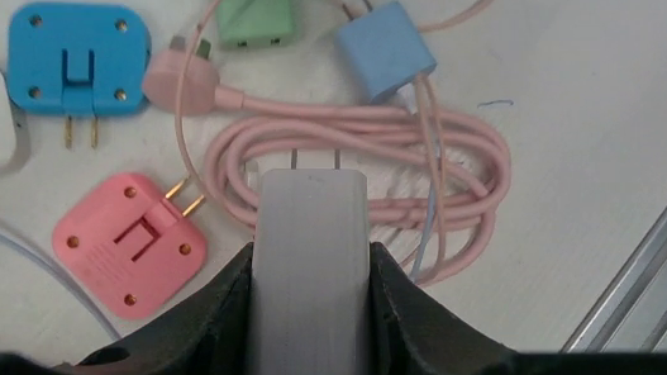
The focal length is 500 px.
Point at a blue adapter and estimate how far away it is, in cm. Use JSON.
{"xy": [74, 60], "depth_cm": 24.4}
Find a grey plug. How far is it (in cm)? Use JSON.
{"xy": [309, 221], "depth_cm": 12.1}
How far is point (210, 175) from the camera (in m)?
0.263
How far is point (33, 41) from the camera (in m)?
0.240
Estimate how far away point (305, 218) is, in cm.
12.2
